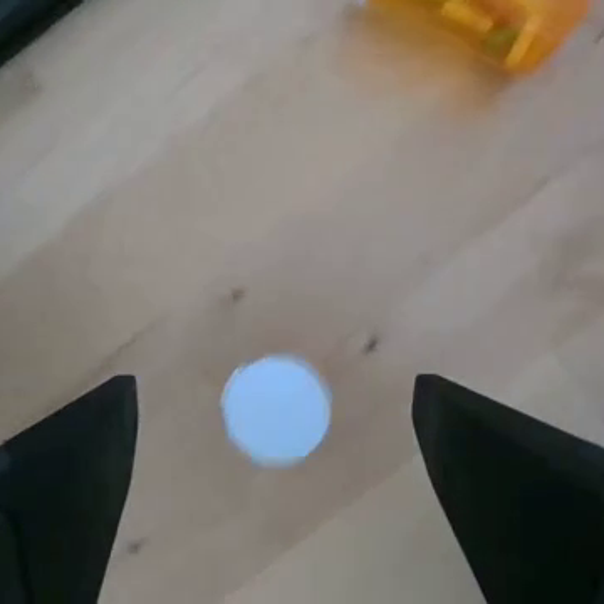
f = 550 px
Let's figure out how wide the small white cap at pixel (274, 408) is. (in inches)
1.1 in
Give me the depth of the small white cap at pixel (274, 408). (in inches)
5.2 in
